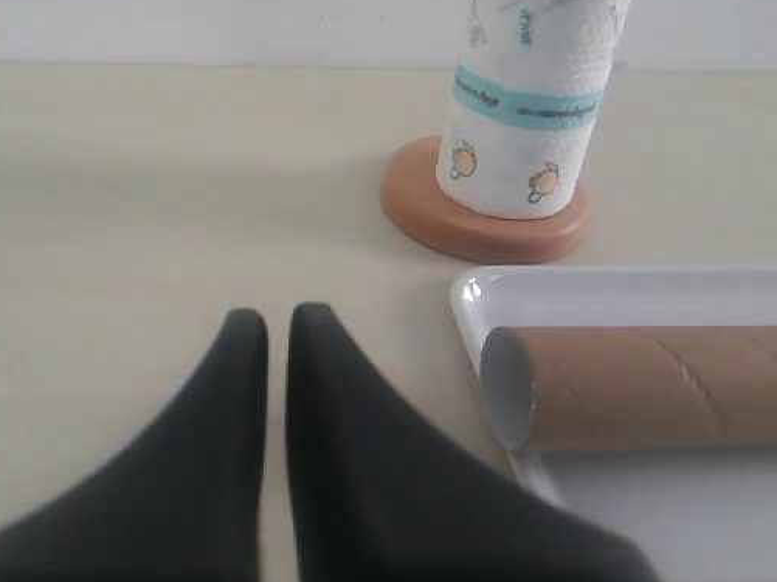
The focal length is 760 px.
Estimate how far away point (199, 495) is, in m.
0.06
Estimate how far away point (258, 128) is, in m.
0.59
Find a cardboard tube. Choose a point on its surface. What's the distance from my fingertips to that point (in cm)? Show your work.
Where the fingertips would meet: at (288, 395), depth ≈ 12.0 cm
Cardboard tube: at (565, 388), depth ≈ 29.7 cm
Forward = object depth - fingertip depth = 29.7 - 12.0 = 17.7 cm
Right of the fingertips ≈ 10.9 cm
Down from the fingertips ≈ 4.4 cm
Total distance = √(forward² + right² + down²) = √(17.7² + 10.9² + 4.4²) = 21.2 cm
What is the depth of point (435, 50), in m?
0.69
